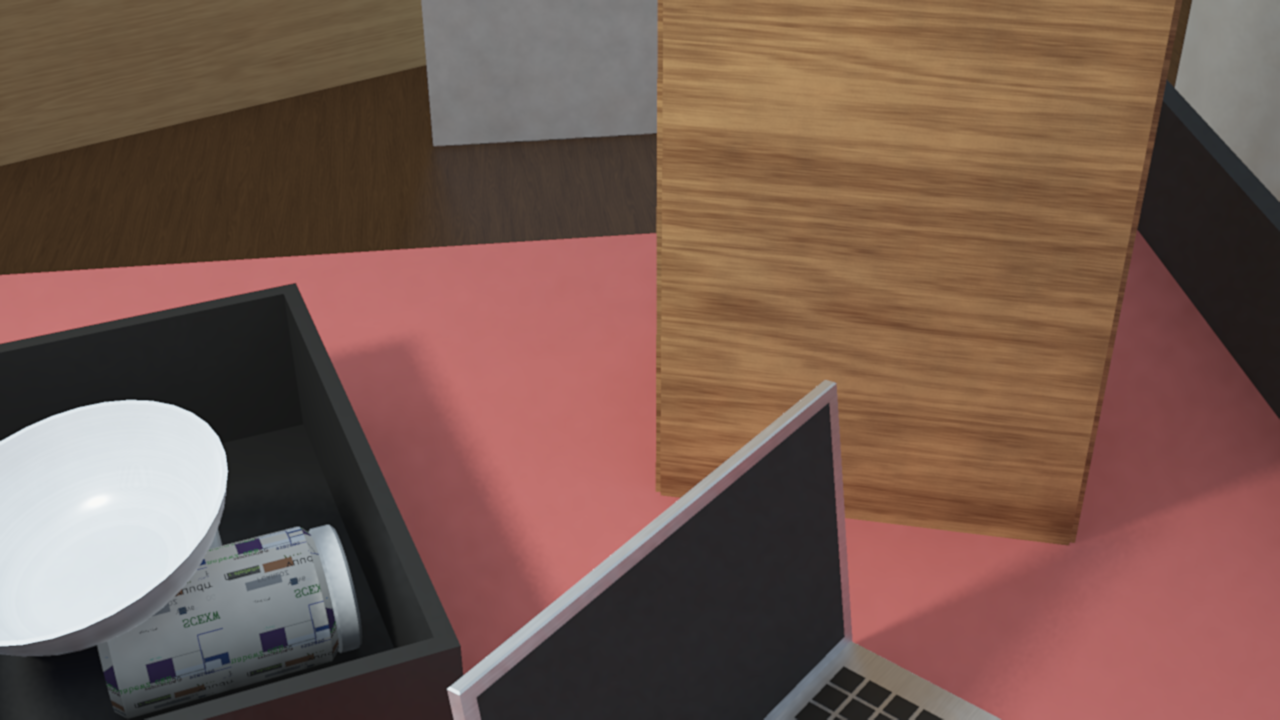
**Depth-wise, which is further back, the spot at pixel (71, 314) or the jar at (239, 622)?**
The spot at pixel (71, 314) is more distant.

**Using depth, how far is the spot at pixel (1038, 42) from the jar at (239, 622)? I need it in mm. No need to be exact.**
That's roughly 572mm.

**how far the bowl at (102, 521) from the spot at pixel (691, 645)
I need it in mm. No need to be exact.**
roughly 377mm

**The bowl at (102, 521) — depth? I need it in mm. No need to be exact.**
988mm from the camera.

